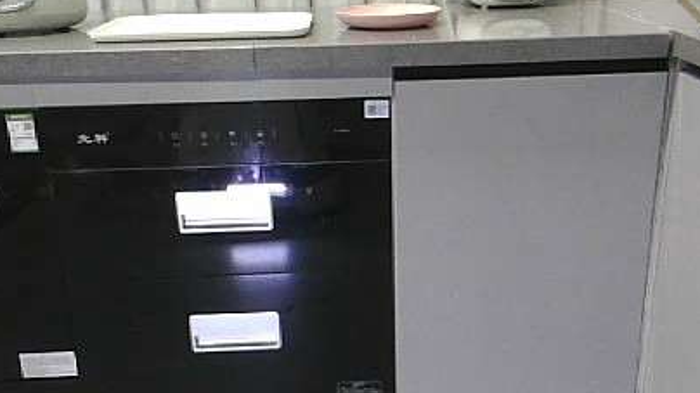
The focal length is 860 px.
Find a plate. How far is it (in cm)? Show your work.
Location: (395, 19)
Edges: (338, 16), (435, 16)
Size in pixels = 435 - 338 = 97 px
Real size: about 17.4 cm
Depth = focal length * real size / size in pixels = 860 * 17.4 / 97 = 154.3 cm
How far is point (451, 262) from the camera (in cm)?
154.4
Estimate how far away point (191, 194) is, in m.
1.480
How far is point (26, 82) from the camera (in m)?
1.391
